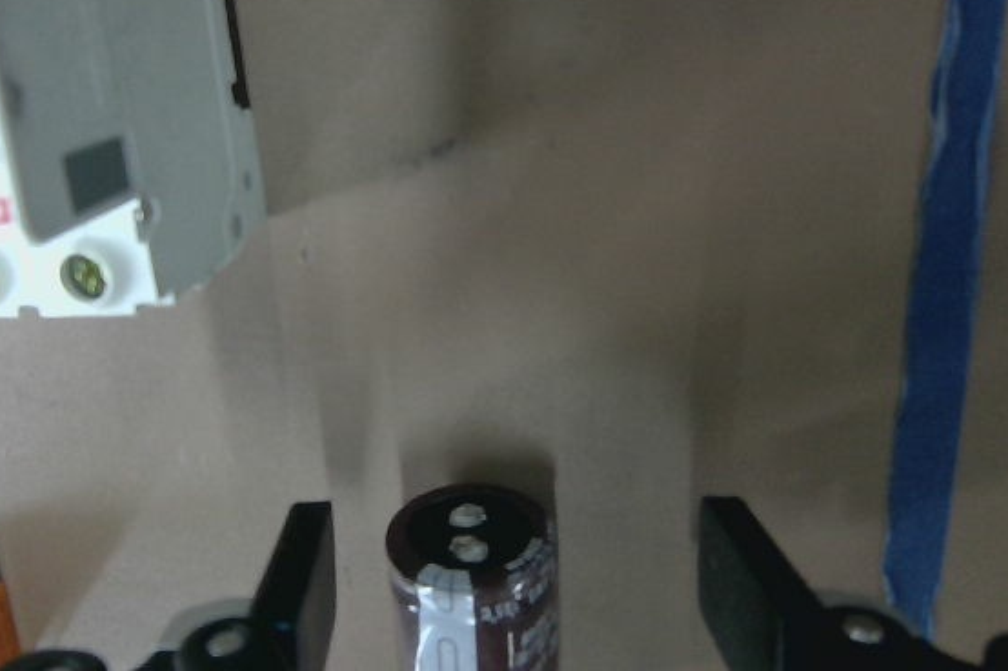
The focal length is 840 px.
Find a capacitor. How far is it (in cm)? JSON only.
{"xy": [473, 586], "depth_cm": 13.9}
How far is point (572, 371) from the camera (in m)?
0.15
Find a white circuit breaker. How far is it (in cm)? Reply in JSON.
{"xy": [62, 53], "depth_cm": 9.5}
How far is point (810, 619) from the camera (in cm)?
11.2
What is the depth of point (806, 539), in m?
0.16
